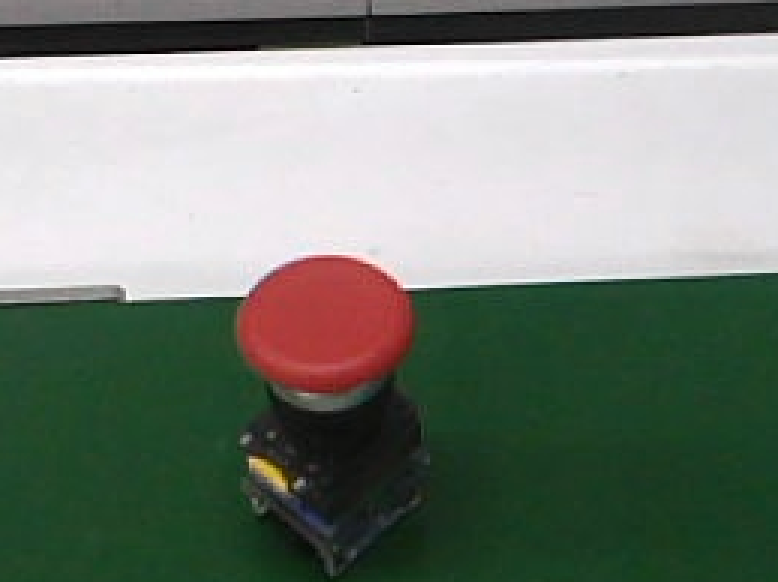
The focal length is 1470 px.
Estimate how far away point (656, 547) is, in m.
0.36
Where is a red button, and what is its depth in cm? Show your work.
Position in the image: (325, 322)
Edge pixels: (238, 324), (413, 324)
Span in pixels = 413 - 238 = 175 px
True span ~ 3.9 cm
Depth = focal length * true span / span in pixels = 1470 * 3.9 / 175 = 32.8 cm
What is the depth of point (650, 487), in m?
0.38
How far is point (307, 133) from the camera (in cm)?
57.2
